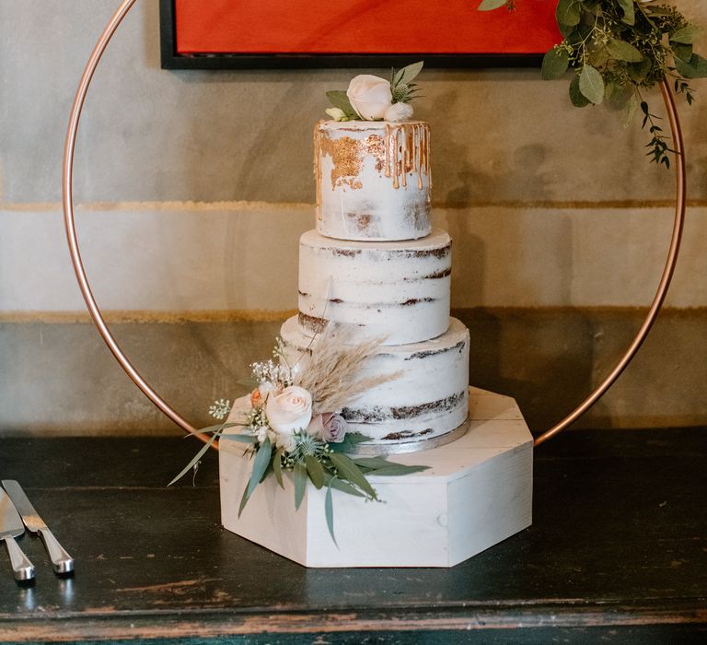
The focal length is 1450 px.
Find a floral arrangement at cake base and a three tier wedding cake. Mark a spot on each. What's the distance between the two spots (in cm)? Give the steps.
Floral arrangement at cake base: pixel (306, 422), depth ≈ 186.5 cm
Three tier wedding cake: pixel (383, 281), depth ≈ 190.9 cm
Gap across the image ≈ 20.8 cm
Depth gap = 190.9 - 186.5 = 4.4 cm
Straight-line distance = √(gap across the image² + depth gap²) = √(20.8² + 4.4²) = 21.3 cm
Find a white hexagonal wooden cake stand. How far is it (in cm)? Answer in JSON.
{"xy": [410, 504], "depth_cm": 187.8}
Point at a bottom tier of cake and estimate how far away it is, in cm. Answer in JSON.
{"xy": [410, 392], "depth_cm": 193.2}
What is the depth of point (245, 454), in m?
1.948
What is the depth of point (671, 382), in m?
2.418
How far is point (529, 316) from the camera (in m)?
2.379
